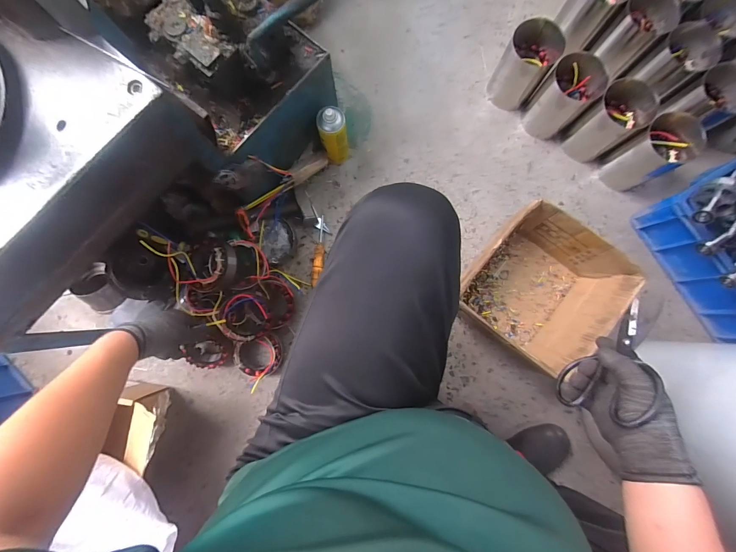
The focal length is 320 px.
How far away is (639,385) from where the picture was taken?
1.229 ft

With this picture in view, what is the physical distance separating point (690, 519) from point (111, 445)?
34.79 inches

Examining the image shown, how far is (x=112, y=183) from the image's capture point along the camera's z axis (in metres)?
0.43

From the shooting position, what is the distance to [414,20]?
880 mm

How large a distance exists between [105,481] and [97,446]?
29.8 centimetres

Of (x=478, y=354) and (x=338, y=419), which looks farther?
(x=478, y=354)

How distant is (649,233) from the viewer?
0.78 m

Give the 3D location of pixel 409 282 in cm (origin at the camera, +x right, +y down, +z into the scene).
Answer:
(4.4, 0.6, 33.3)

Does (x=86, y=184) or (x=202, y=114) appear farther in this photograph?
(x=202, y=114)

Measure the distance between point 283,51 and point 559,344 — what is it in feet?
2.73

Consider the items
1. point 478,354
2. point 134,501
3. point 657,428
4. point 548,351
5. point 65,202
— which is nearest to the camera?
point 657,428

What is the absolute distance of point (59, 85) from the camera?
0.40m

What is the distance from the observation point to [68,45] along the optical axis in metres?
0.41

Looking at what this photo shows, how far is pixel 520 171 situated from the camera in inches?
32.66

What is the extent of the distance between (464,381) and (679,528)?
0.48 m

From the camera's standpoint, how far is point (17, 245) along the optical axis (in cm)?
39.1

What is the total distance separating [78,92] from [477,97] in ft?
2.75

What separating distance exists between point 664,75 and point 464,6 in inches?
20.95

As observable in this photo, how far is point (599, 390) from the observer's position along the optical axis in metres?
0.45

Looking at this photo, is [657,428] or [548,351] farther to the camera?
[548,351]

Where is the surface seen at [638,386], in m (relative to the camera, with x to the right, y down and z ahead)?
(0.321, 0.132, 0.375)

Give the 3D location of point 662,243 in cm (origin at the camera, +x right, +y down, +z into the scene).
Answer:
(71.1, -7.8, 76.3)

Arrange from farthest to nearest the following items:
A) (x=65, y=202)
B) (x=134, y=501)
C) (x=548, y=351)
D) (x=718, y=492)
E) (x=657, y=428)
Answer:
(x=548, y=351) → (x=134, y=501) → (x=718, y=492) → (x=65, y=202) → (x=657, y=428)
